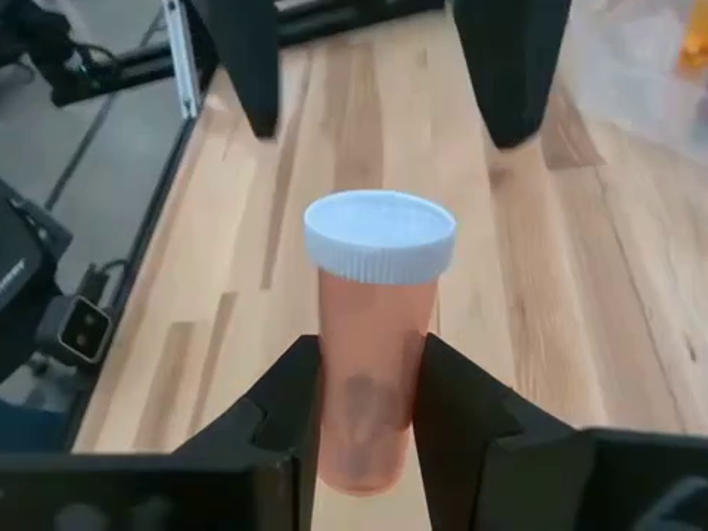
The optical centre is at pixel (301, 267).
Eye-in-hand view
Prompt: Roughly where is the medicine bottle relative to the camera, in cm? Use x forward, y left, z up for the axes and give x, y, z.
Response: (8.2, -1.2, -1.1)

